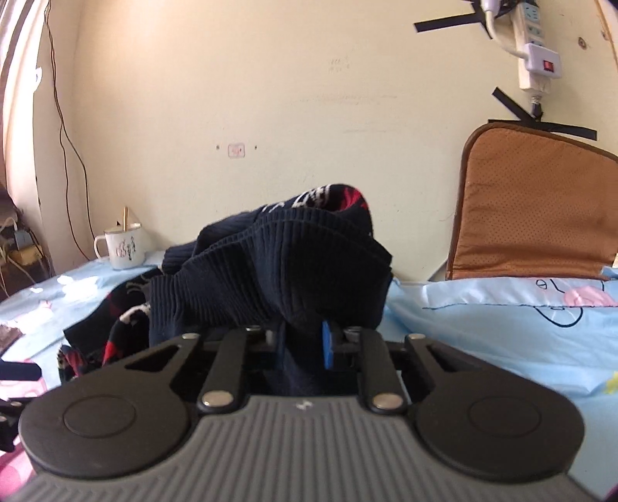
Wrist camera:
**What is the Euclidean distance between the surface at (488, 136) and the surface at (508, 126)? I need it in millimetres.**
38 mm

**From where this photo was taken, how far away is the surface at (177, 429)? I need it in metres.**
It's roughly 0.044 m from the lens.

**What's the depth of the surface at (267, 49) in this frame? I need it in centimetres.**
Close to 39.0 cm.

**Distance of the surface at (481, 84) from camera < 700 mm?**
yes

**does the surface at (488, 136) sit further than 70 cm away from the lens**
no

